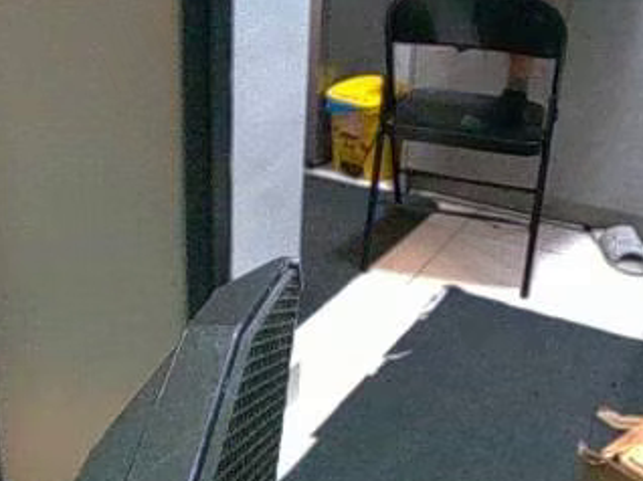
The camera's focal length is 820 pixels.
(1) Determine whether the surface at (124, 73) or the surface at (211, 387) is closer to the camera. Answer in a sentence.
Solution: The nearer to the camera, of the surface at (124, 73) and the surface at (211, 387), is the surface at (211, 387).
(2) distance camera the surface at (191, 65)
Answer in a sentence.
Solution: The scene depth at the surface at (191, 65) is 0.997 m.
(3) Please compare the surface at (265, 350) and the surface at (1, 391) and say which is nearer to the camera. Answer in a sentence.
Solution: Checking the surface at (265, 350) against the surface at (1, 391), the one with less depth is the surface at (265, 350).
(4) What depth does the camera see the surface at (180, 245) at? Answer in a sentence.
Solution: The z-distance from the camera to the surface at (180, 245) is 1.082 m.
